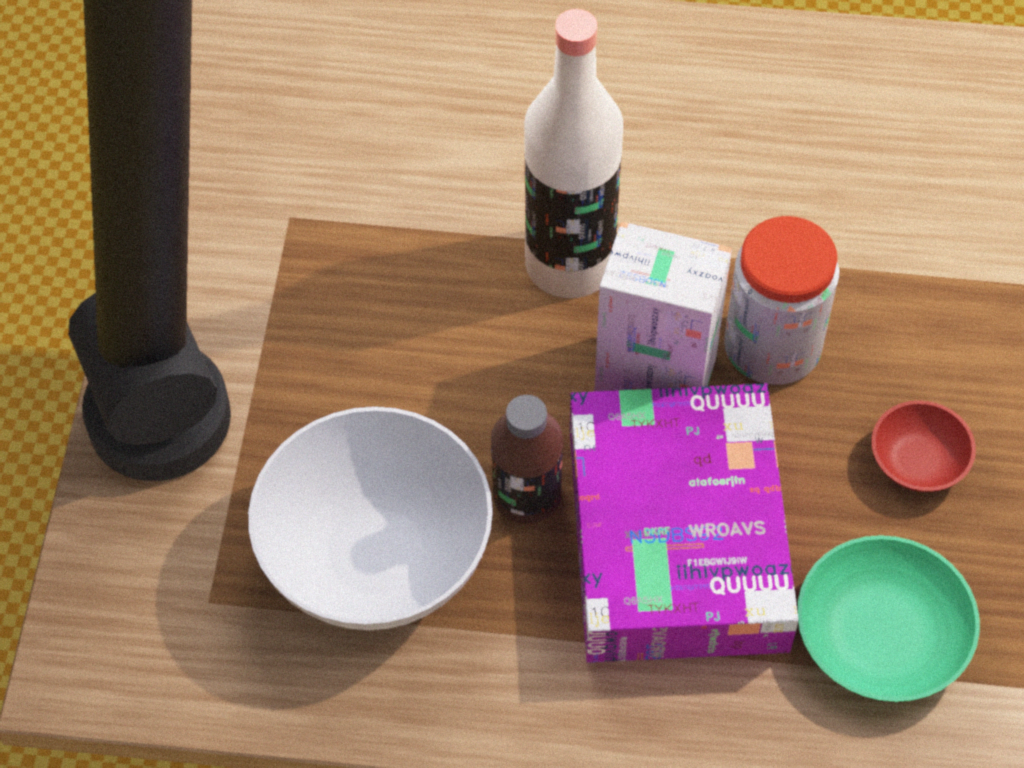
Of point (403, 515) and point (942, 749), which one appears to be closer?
point (942, 749)

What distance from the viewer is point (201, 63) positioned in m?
1.880

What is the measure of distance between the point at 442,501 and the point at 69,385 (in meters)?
1.022

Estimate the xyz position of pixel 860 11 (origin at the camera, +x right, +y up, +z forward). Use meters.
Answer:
(0.470, 0.503, 2.819)

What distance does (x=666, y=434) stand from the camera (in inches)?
63.42

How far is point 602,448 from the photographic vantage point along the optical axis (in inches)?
63.19

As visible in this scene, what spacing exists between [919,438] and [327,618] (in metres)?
0.500

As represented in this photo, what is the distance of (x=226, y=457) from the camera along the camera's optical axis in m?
1.671

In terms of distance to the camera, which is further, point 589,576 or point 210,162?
point 210,162

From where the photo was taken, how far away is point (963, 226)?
1.781m

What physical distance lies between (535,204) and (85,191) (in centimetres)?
117.1

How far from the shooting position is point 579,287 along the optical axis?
68.26 inches

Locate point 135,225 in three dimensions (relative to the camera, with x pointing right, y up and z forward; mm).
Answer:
(-256, 108, 1422)

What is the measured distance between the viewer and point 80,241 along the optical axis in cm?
263.6

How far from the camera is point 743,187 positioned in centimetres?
180.4

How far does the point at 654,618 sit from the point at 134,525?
0.420 meters

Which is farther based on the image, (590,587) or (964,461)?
(964,461)
